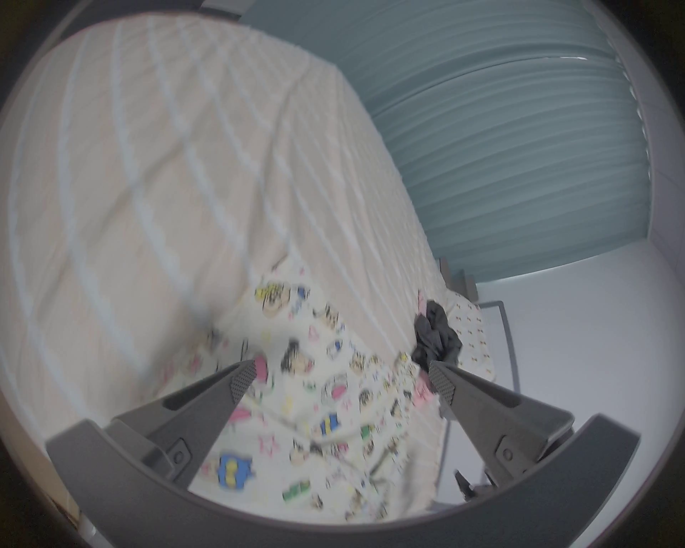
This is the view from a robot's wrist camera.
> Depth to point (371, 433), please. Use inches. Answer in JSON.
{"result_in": 12.3}
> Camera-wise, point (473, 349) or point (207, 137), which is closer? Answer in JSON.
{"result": "point (207, 137)"}
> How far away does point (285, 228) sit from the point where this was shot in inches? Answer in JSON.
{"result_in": 10.3}
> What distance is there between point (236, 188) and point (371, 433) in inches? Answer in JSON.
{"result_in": 19.6}
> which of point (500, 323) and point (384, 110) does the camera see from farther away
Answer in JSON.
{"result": "point (500, 323)"}
